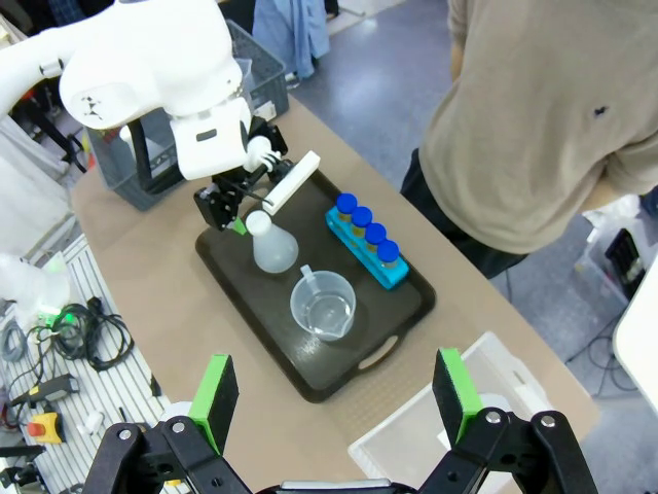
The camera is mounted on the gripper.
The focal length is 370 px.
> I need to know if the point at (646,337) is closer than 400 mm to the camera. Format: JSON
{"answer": false}
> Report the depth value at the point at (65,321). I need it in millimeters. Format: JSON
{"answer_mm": 792}
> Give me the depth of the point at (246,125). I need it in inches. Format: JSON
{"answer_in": 14.2}
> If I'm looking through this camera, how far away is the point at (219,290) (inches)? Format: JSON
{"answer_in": 27.0}
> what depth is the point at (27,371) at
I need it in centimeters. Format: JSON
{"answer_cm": 78.6}
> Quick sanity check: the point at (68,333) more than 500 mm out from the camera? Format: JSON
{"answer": true}
